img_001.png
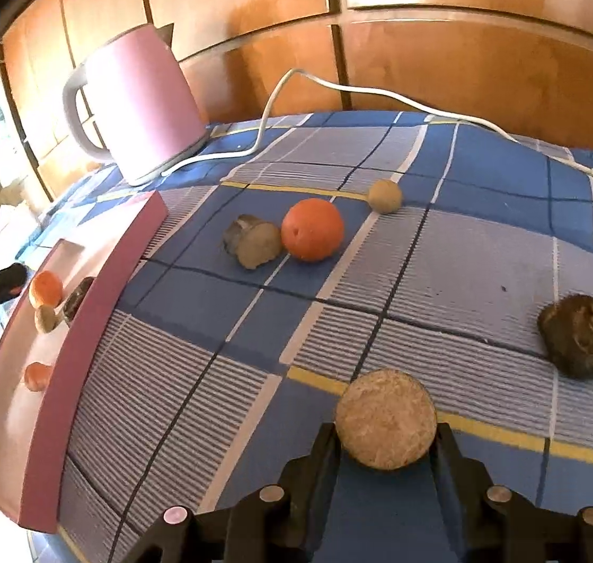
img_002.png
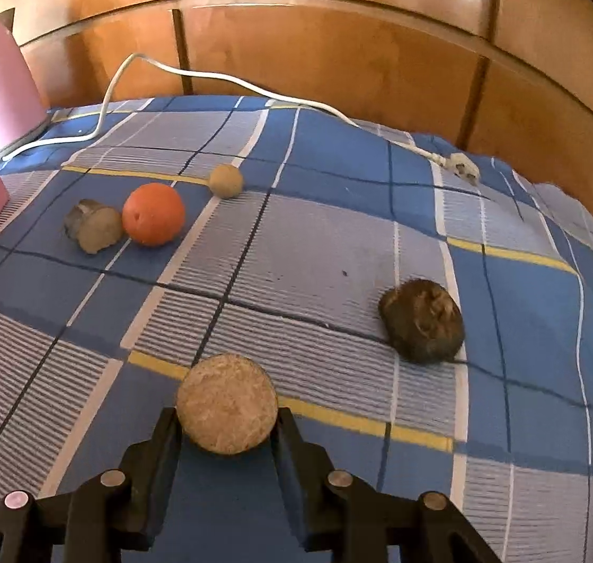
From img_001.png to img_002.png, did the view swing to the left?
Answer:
no
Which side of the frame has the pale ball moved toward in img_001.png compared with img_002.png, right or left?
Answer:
right
